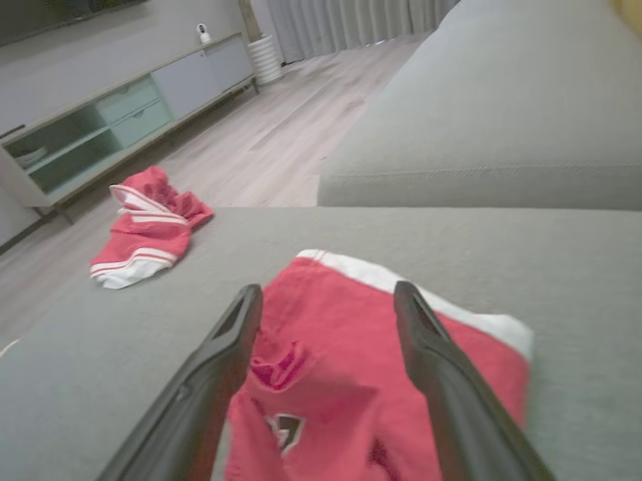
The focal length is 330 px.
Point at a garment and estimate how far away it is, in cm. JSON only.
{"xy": [160, 212], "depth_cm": 43.6}
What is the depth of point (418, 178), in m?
0.496
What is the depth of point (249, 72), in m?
2.869
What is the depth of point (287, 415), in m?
0.163
